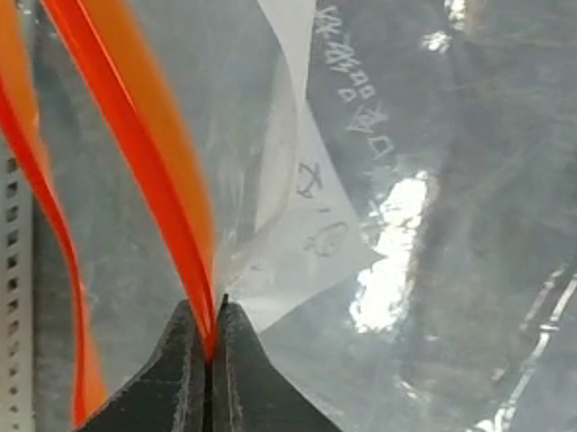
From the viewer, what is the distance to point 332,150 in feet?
0.794

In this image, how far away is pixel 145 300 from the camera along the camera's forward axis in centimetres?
30.2

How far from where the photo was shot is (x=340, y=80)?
0.235 metres

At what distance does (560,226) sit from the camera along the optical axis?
0.211 m

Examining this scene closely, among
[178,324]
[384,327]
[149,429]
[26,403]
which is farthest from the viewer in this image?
[26,403]

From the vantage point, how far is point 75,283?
30.9 centimetres

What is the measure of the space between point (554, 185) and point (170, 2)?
5.41 inches

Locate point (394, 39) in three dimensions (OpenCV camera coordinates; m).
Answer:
(0.030, -0.051, 0.223)

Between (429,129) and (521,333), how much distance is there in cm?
6.4

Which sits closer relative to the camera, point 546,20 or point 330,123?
point 546,20

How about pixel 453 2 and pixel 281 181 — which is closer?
pixel 453 2

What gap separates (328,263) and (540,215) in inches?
2.75

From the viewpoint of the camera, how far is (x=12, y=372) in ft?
1.065

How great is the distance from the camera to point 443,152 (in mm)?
223

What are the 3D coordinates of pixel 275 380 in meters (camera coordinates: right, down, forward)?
(-0.002, 0.022, 0.103)

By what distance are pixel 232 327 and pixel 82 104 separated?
0.195m

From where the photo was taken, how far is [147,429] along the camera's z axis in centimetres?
8.4

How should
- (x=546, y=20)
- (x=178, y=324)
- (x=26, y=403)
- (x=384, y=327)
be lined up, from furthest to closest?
(x=26, y=403) → (x=384, y=327) → (x=546, y=20) → (x=178, y=324)

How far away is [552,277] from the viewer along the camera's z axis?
215 millimetres

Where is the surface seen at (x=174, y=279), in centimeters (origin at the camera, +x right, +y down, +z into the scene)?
(-4.4, 2.4, 29.0)

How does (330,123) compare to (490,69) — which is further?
(330,123)

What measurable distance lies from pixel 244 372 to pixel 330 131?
14.6cm

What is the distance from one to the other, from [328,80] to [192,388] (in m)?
0.154
